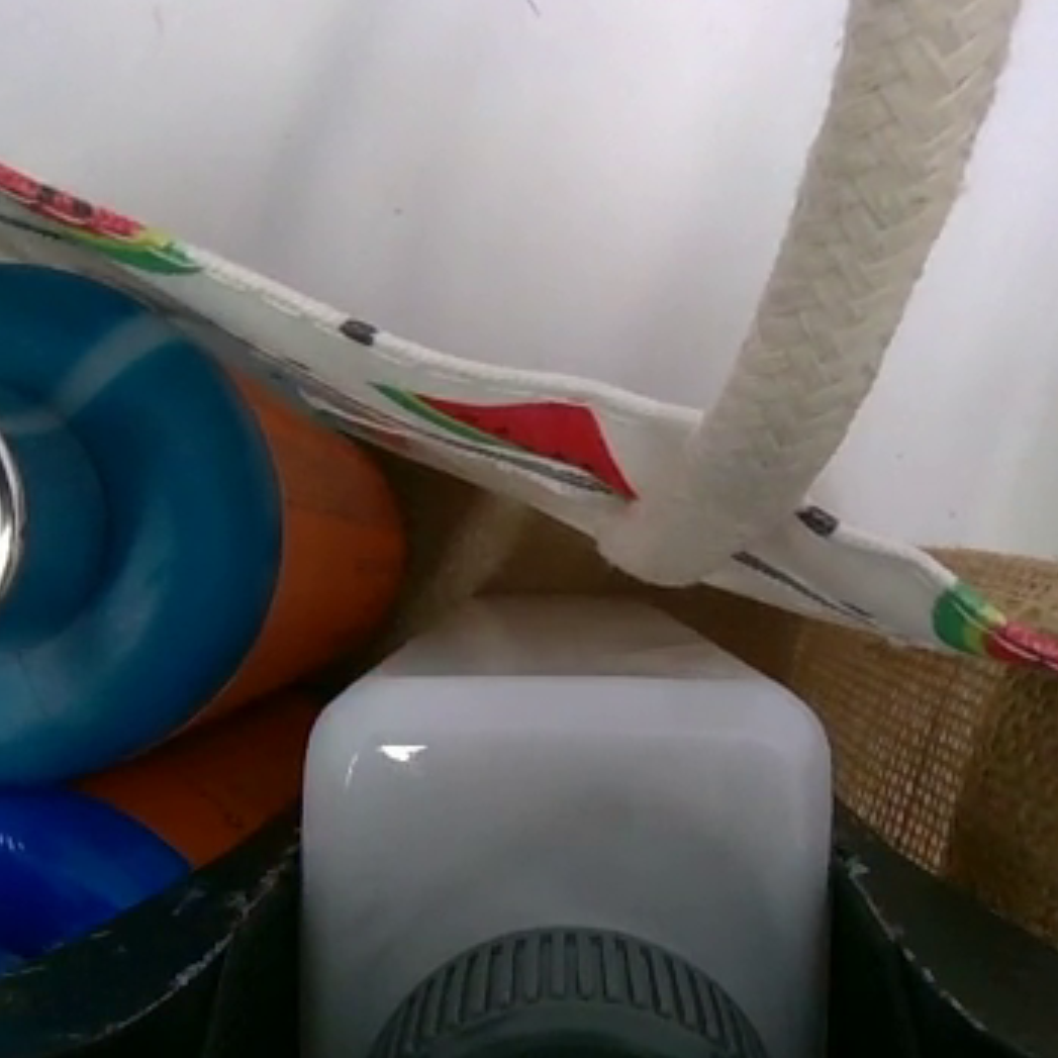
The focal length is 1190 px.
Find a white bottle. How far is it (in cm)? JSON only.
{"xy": [571, 807], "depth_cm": 10.2}
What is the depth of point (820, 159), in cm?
7.8
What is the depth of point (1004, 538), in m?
0.27
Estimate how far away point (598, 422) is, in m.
0.12
